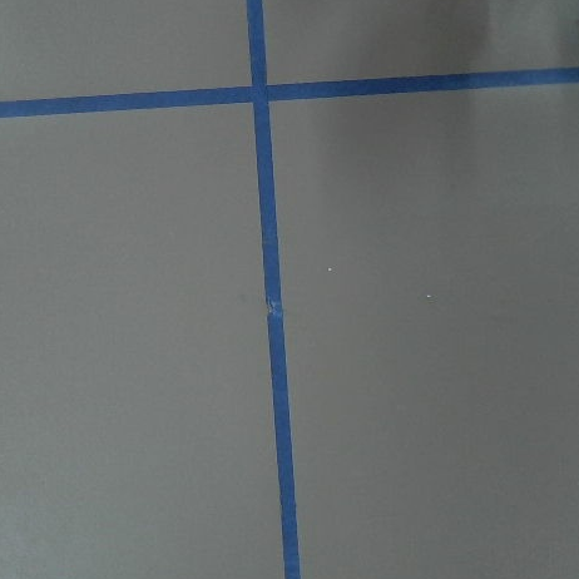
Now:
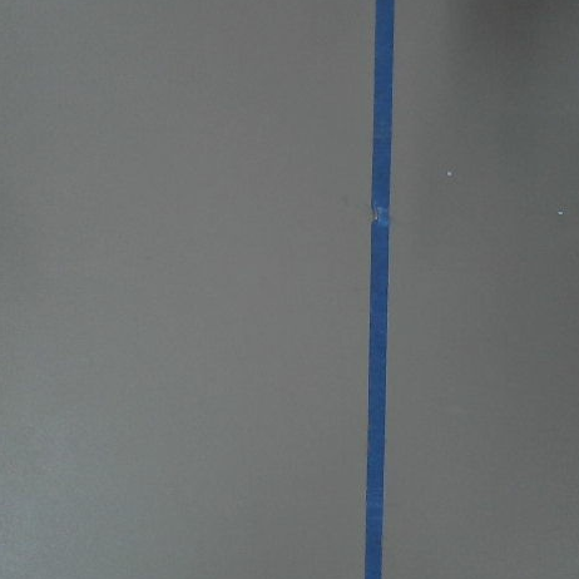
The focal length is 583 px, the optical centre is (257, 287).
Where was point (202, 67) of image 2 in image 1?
[111, 194]
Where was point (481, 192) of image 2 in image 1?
[359, 283]
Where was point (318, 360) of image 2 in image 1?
[231, 437]
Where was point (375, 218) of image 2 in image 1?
[270, 311]
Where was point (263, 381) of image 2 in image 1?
[184, 459]
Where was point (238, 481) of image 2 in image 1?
[168, 551]
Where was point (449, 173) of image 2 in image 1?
[329, 269]
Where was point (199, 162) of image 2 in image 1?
[115, 274]
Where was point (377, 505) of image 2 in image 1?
[294, 563]
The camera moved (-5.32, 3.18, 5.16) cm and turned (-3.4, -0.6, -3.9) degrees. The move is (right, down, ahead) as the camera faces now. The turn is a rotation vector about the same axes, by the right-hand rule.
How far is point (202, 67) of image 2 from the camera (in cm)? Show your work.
In image 1: (111, 194)
Lens distortion: small
Without the rotation = (111, 194) rotated by (3.4, 0.6, 3.9) degrees = (124, 149)
Shift in y = 149 − 67 = 82 px
Pixels from centre = 149 − 287 = -138 px
Depth = (focal length × move down − pixels from centre × move ahead) ÷ shift = (583 × 3.18 − (-138) × 5.16) ÷ 82 = (1853.94 − (-712.08)) ÷ 82 = 2566.02 ÷ 82 = 31.3 cm
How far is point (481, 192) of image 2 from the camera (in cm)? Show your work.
In image 1: (359, 283)
Lens distortion: small
Without the rotation = (359, 283) rotated by (3.4, 0.6, 3.9) degrees = (367, 256)
Shift in x = 367 − 481 = -114 px
Pixels from centre = 367 − 257 = 110 px
Depth = (focal length × move right − pixels from centre × move ahead) ÷ shift = (583 × (-5.32) − 110 × 5.16) ÷ (-114) = (-3101.56 − 567.6) ÷ (-114) = -3669.16 ÷ (-114) = 32.2 cm
